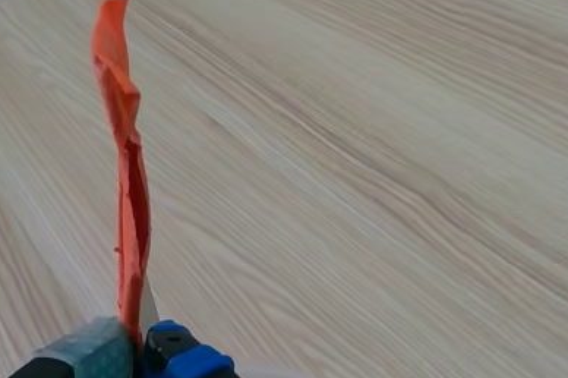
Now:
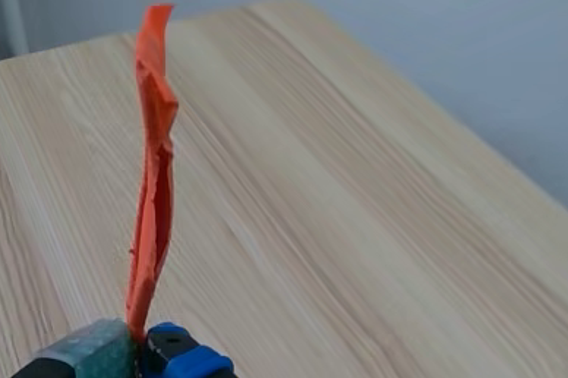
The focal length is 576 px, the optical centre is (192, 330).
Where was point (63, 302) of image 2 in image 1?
[43, 251]
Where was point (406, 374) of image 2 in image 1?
[459, 216]
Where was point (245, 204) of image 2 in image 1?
[224, 87]
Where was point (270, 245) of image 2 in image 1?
[261, 122]
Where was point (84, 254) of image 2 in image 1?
[56, 194]
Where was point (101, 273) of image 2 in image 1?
[78, 208]
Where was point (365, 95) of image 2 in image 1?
out of view
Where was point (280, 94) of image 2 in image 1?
out of view
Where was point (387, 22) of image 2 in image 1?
out of view
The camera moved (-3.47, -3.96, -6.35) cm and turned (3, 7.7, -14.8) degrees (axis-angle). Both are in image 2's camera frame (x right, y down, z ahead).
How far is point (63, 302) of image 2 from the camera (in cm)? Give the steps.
Match in image 1: (43, 251)
Lens distortion: small
With the camera's turn undone = (43, 251) rotated by (-3, -7.7, 14.8) degrees = (-18, 232)
Disparity in x = -18 - 63 = -81 px
Pixels from centre = -18 - 192 = -210 px
Depth = (focal length * move right - pixels from centre * move ahead) / disparity = (576 * (-3.47) - (-210) * (-6.35)) / (-81) = (-1998.72 - 1333.5) / (-81) = -3332.22 / (-81) = 41.1 cm
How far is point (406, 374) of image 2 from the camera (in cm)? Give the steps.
Match in image 1: (459, 216)
Lens distortion: small
With the camera's turn undone = (459, 216) rotated by (-3, -7.7, 14.8) degrees = (384, 310)
Disparity in y = 310 - 374 = -64 px
Pixels from centre = 310 - 330 = -20 px
Depth = (focal length * move down - pixels from centre * move ahead) / disparity = (576 * (-3.96) - (-20) * (-6.35)) / (-64) = (-2280.96 - 127) / (-64) = -2407.96 / (-64) = 37.6 cm
